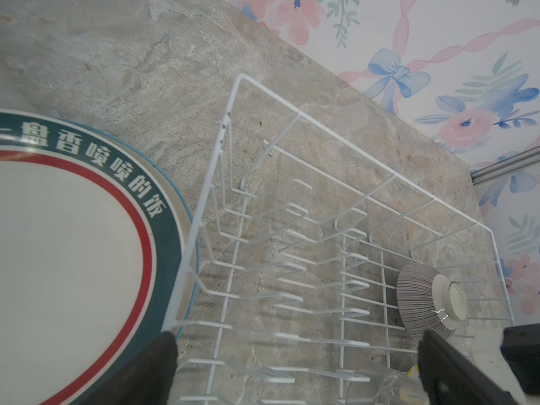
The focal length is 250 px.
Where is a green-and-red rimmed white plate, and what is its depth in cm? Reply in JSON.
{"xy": [44, 242], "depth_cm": 16.9}
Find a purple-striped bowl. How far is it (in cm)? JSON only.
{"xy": [418, 296], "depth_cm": 34.6}
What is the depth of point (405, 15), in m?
0.41
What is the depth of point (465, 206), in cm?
66.4
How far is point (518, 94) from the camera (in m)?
0.55
